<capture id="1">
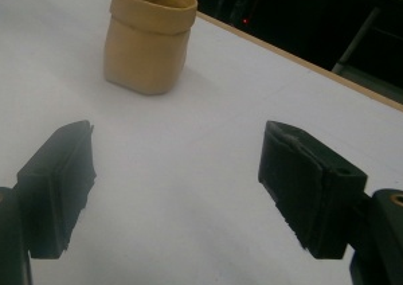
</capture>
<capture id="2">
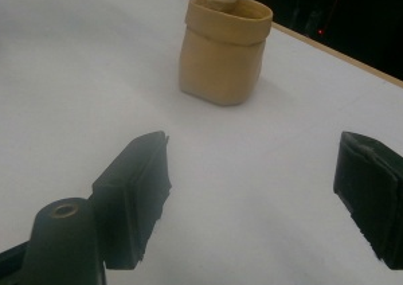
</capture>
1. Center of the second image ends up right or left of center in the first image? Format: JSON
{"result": "left"}
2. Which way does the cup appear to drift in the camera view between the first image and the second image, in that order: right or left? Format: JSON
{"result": "right"}
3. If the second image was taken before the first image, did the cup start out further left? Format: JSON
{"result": "no"}
